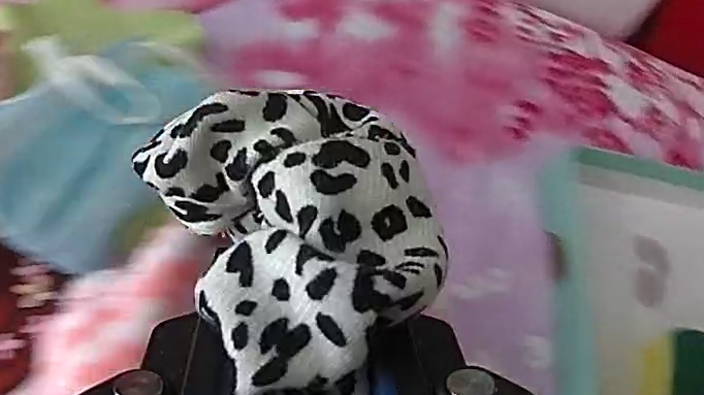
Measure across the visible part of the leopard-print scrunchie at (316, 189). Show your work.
Real size ≈ 4.1 cm
Edge pixels: (201, 316), (446, 249)
Size in the image = √((446 − 201)² + (316 − 249)²) = 254 px
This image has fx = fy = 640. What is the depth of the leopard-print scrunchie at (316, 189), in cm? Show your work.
Depth = focal length × real size ÷ size in the image = 640 × 4.1 ÷ 254 = 10.3 cm
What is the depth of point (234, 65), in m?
0.312
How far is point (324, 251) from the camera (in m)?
0.096
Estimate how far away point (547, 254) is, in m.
0.292
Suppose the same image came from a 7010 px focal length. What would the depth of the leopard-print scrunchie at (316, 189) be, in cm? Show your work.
Depth = focal length × real size ÷ size in the image = 7010 × 4.1 ÷ 254 = 113.2 cm
